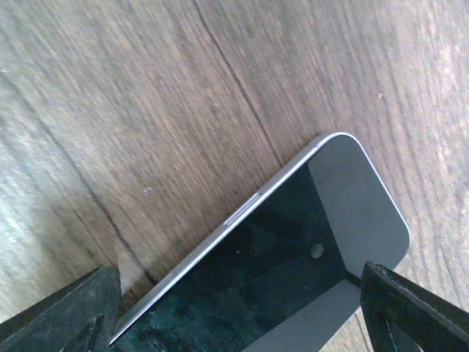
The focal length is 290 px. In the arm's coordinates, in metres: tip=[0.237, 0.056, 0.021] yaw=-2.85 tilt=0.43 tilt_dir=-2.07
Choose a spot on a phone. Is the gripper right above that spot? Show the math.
Phone: at (271, 282)
Going straight down, the gripper lands at: (231, 271)
Offset right in the picture ≈ 0.017 m
Offset up in the picture ≈ -0.007 m
Picture right, in the arm's axes = (cos(yaw), sin(yaw)) = (cos(-2.85), sin(-2.85)) = (-0.958, -0.287)
Picture up, in the arm's axes = (-sin(yaw), cos(yaw)) = (0.287, -0.958)
Move = offset right · picture right + offset up · picture up = 0.017 · (-0.958, -0.287) + (-0.007) · (0.287, -0.958) = (-0.018, 0.002) m
Target = tip + move = (0.237, 0.056) + (-0.018, 0.002) = (0.219, 0.058) m
Length of the move = √((-0.018)² + 0.002²) = 0.018 m
Lined up (within 0.02 m)? 0.018 < 0.02, so yes
